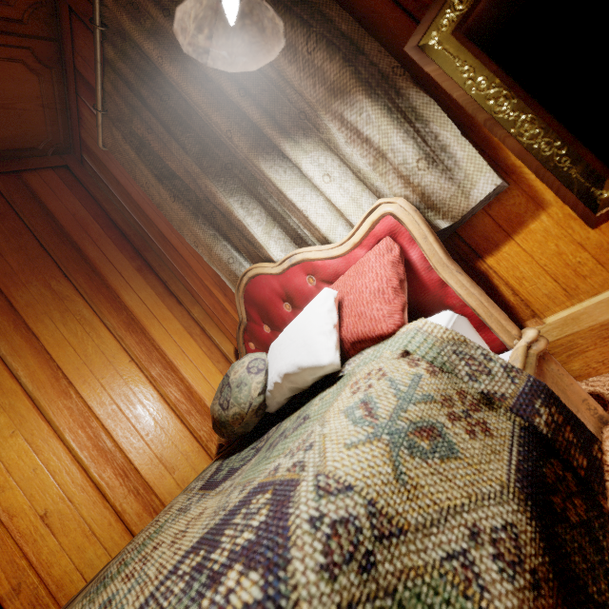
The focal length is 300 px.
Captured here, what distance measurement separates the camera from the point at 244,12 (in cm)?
70

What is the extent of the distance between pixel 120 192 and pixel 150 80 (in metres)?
1.03

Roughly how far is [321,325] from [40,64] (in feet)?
7.92

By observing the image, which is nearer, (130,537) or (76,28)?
(130,537)

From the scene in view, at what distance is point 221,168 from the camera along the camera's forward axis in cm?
133

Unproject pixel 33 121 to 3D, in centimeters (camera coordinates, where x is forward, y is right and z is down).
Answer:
(201, -179, -121)

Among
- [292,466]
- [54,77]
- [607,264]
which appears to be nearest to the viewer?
[292,466]

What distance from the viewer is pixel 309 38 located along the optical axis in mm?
848

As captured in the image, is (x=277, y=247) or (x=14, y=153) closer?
(x=277, y=247)

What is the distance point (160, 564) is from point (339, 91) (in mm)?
1194

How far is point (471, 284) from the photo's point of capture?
0.83m

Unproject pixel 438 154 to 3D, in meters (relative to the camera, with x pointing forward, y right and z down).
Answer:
(0.82, 0.36, -0.40)

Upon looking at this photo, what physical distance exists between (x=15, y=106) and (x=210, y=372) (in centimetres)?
205

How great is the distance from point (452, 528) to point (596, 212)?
51cm

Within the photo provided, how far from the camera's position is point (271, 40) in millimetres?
710

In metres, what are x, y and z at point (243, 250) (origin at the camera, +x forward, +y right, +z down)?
(1.52, -0.31, -0.27)

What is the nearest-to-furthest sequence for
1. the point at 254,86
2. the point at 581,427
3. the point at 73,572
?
the point at 581,427, the point at 254,86, the point at 73,572

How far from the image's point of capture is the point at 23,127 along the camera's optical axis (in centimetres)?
200

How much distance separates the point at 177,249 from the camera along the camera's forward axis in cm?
205

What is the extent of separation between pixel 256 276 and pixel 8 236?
165cm

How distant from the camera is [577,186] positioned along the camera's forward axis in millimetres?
479

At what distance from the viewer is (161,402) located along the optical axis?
1760 millimetres

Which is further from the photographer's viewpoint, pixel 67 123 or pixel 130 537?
pixel 67 123
